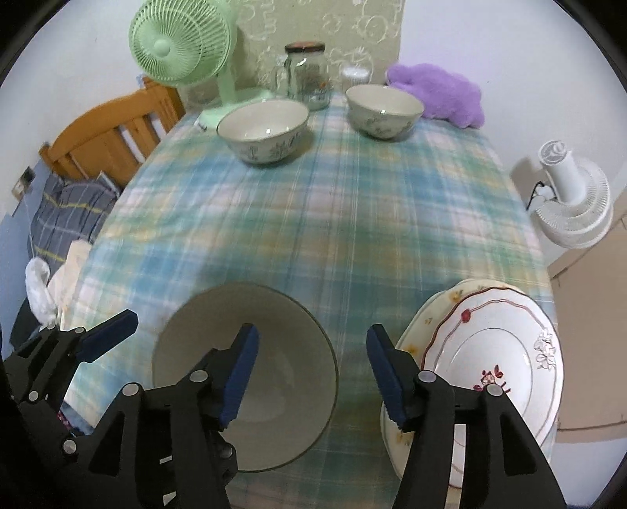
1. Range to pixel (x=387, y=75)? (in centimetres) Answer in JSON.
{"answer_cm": 36.7}
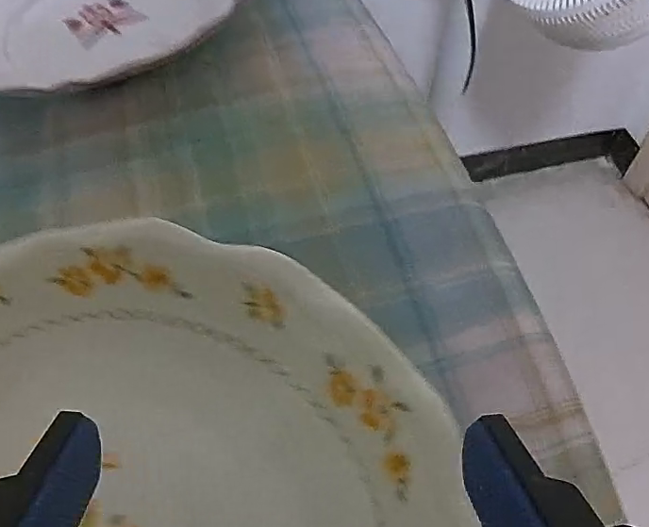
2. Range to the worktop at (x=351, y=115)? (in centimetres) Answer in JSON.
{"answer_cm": 25.8}
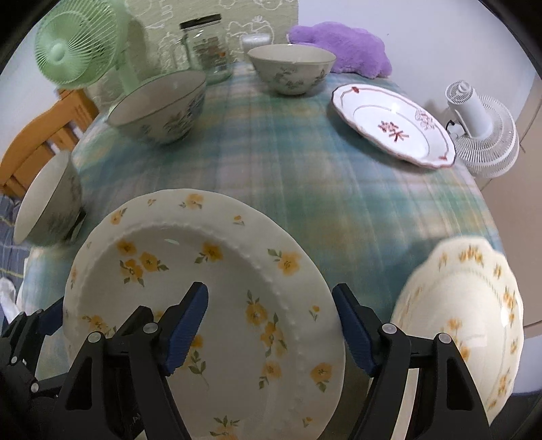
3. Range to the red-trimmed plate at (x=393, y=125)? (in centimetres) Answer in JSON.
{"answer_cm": 22.4}
